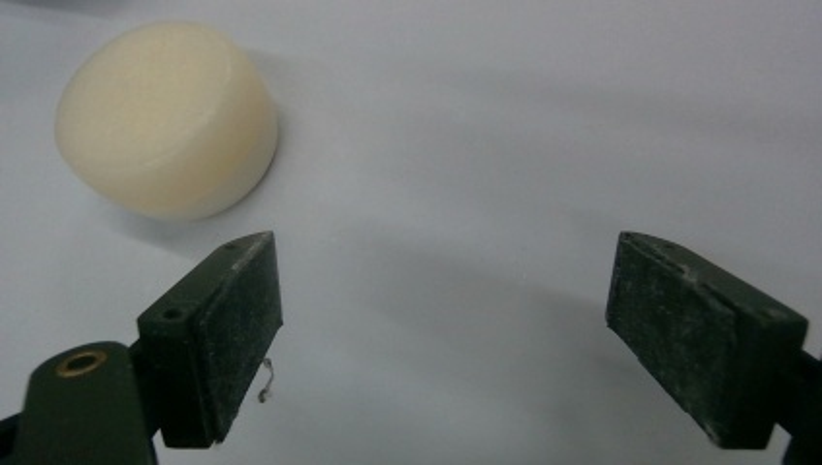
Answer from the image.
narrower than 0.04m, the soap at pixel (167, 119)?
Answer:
no
